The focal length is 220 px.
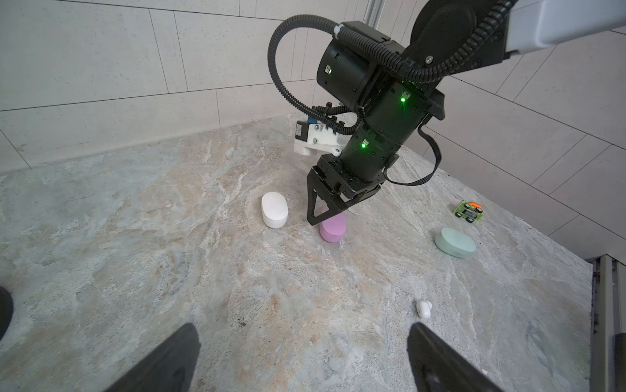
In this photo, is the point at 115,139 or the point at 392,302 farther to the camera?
the point at 115,139

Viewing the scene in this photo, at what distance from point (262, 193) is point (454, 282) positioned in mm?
328

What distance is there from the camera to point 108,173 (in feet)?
1.131

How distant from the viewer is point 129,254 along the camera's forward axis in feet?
0.871

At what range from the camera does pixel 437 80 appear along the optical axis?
0.177 meters

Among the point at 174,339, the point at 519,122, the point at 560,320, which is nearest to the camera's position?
the point at 174,339

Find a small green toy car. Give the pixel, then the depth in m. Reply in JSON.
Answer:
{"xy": [469, 211], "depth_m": 0.438}

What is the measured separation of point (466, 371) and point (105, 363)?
0.279 metres

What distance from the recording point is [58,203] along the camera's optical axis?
0.295m

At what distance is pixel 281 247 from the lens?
0.311 metres

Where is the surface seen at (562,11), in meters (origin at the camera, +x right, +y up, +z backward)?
(0.163, 0.114, -0.139)

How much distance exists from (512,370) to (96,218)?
0.553 meters

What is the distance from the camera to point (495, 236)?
42.1 cm

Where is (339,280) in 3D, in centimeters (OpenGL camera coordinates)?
(4.8, -9.6, -29.4)

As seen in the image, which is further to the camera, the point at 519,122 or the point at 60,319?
the point at 519,122

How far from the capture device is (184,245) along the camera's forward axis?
11.26 inches

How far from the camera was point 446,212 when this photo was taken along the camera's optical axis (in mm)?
440

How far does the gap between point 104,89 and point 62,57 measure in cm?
5.6
